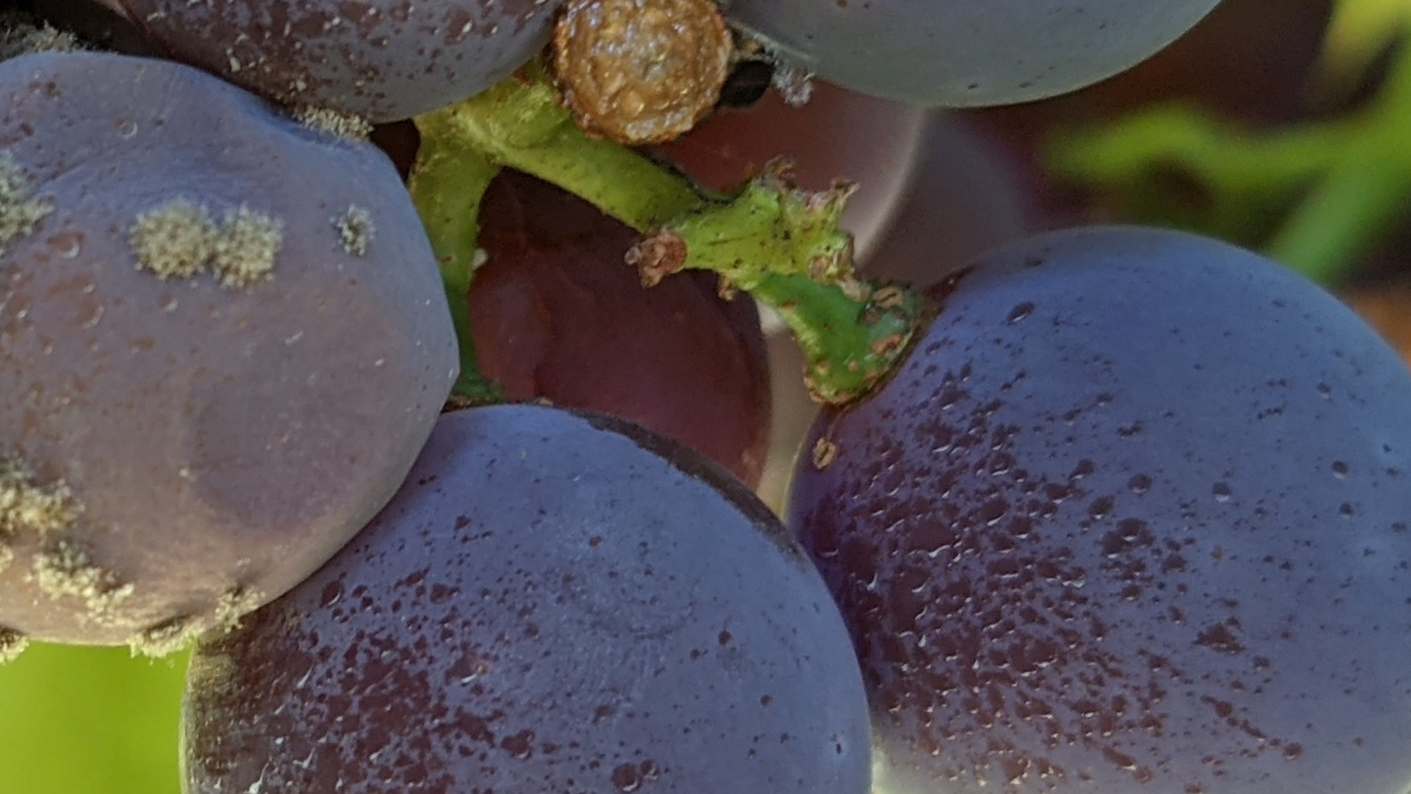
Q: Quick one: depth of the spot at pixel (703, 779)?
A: about 2.8 in
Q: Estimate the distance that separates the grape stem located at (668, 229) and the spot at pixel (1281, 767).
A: about 0.8 in
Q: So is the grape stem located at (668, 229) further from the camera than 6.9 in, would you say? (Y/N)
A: N
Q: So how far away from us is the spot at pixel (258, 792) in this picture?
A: about 2.9 in
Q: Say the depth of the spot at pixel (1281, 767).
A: about 2.9 in
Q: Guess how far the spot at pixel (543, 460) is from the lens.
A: about 2.9 in
